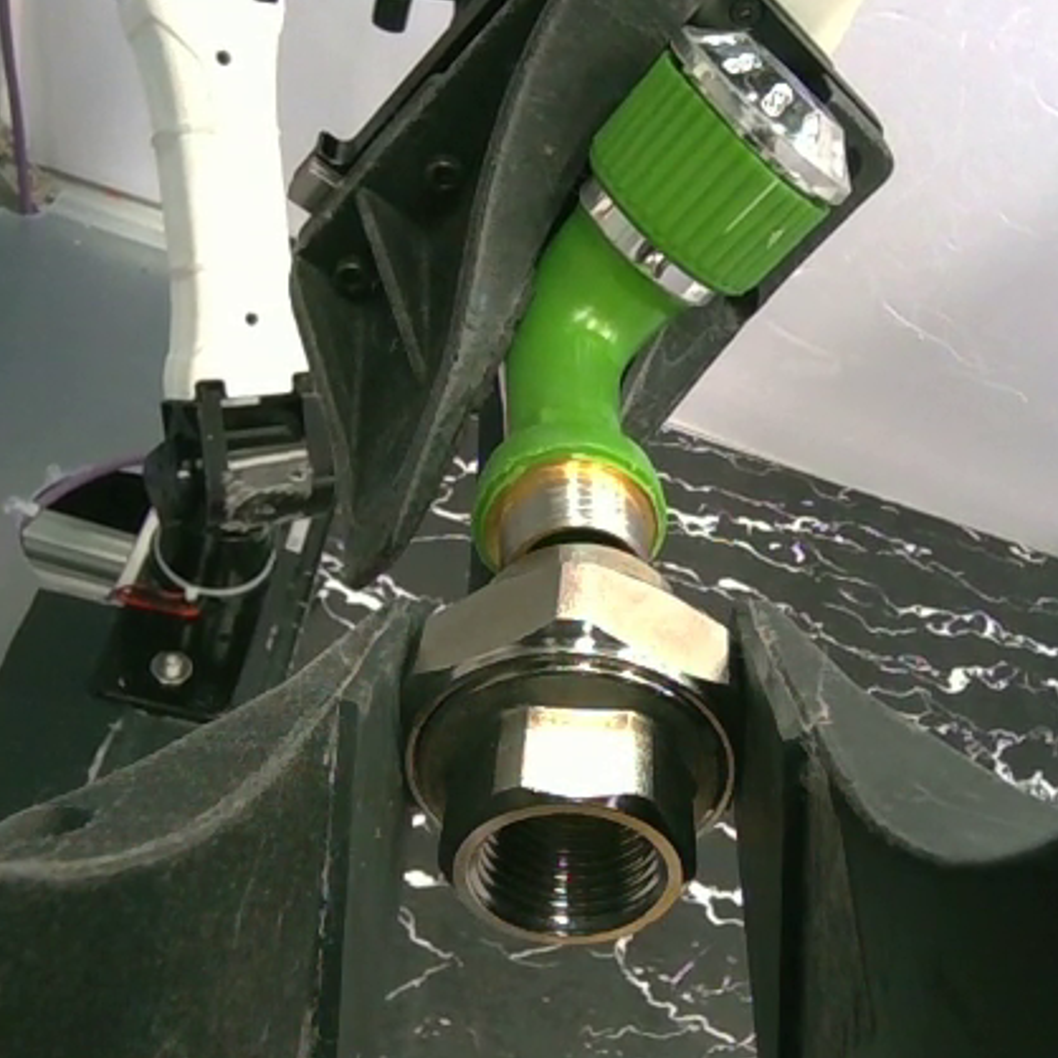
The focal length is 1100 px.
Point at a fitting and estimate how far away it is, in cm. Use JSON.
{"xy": [568, 679], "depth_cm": 11.7}
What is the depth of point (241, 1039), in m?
0.077
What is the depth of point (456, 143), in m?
0.202
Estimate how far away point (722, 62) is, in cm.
16.7
